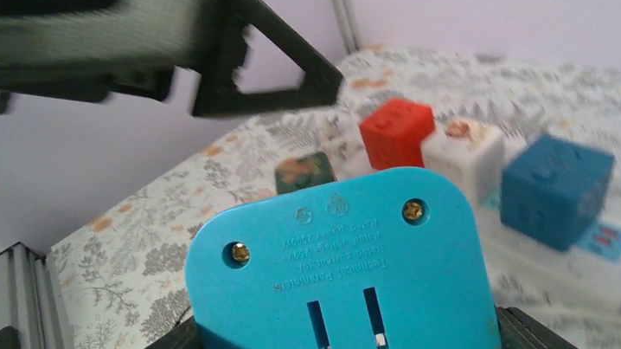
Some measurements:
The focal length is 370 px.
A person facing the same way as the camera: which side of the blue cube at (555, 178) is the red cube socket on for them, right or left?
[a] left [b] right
a
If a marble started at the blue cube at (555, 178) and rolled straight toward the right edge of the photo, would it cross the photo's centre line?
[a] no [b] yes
a
